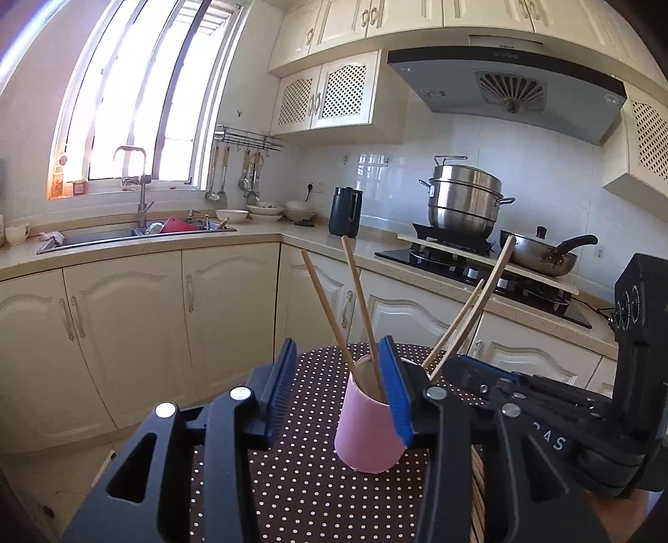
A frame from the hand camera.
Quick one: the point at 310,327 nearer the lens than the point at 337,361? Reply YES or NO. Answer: NO
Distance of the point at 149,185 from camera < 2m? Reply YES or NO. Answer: YES
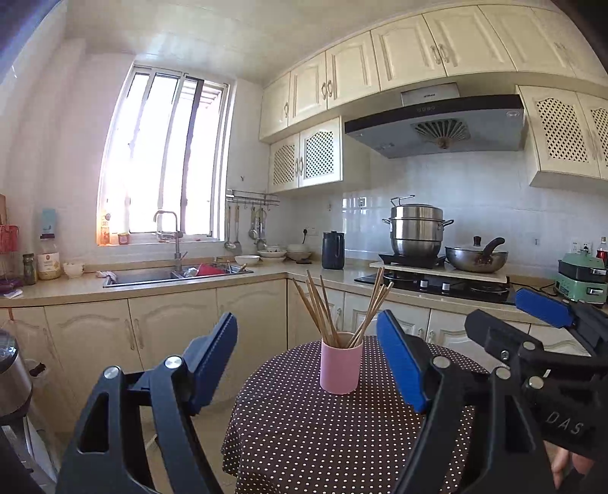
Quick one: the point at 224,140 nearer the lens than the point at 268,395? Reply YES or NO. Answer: NO
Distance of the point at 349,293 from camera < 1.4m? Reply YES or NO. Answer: YES
